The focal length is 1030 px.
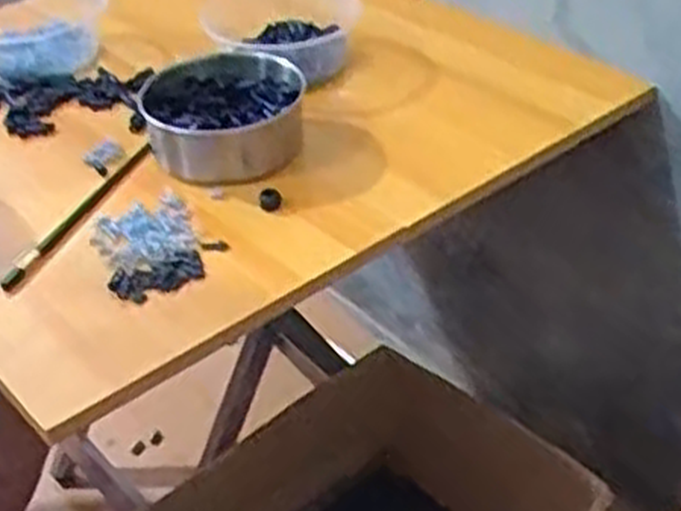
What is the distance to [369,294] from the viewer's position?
144.9 cm

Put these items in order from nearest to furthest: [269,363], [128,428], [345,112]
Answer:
[345,112] < [269,363] < [128,428]

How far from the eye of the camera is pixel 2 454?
793mm

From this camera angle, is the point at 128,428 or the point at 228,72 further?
the point at 128,428

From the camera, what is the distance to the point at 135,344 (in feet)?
2.20

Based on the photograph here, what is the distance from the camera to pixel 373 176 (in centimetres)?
81.6

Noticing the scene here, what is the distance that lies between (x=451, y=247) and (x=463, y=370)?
0.20m

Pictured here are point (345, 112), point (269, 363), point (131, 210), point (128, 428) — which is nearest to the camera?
point (131, 210)

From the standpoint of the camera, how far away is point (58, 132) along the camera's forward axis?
937 mm

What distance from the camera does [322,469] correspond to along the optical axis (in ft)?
3.61

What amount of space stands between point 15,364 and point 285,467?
417mm

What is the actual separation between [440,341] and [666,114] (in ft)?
1.80

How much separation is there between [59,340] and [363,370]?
0.44 metres

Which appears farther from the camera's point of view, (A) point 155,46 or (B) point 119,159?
(A) point 155,46

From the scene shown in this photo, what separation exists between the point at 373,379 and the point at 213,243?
0.38m

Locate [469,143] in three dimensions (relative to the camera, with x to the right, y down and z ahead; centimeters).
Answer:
(11.9, -10.4, 95.7)

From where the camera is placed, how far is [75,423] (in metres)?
0.63

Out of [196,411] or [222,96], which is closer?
[222,96]

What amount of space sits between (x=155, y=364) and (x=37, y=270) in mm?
160

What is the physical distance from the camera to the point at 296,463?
104.4 cm

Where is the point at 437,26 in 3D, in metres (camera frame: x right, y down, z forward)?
(0.094, -0.222, 1.004)

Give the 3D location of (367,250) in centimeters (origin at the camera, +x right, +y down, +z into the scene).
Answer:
(2.0, -0.3, 75.2)

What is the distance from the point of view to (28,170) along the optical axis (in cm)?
92.3
